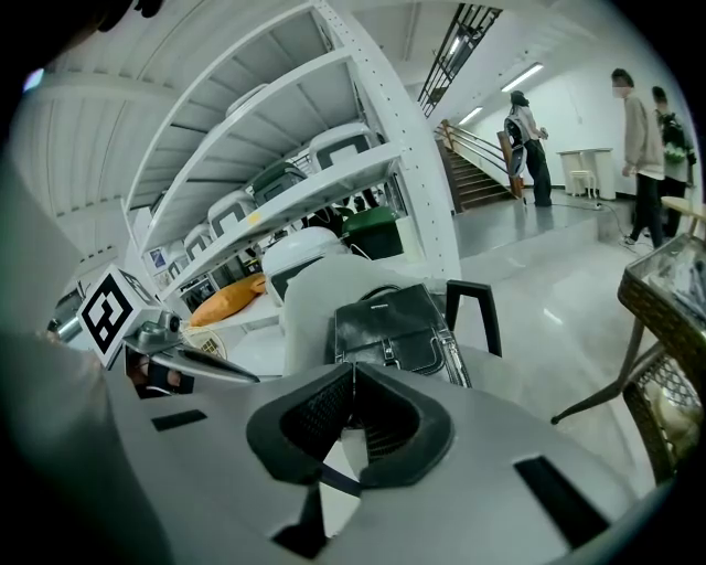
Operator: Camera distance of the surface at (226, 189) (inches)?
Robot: ~37.7 in
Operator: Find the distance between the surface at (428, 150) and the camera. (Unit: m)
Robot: ~0.419 m
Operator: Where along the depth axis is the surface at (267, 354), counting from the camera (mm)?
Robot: ~1322 mm
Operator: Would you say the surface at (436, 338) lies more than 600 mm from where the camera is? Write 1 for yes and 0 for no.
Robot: 0
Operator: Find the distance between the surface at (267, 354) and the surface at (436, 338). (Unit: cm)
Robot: ~149.8 cm
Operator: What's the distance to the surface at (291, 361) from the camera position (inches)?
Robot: ~13.7 in
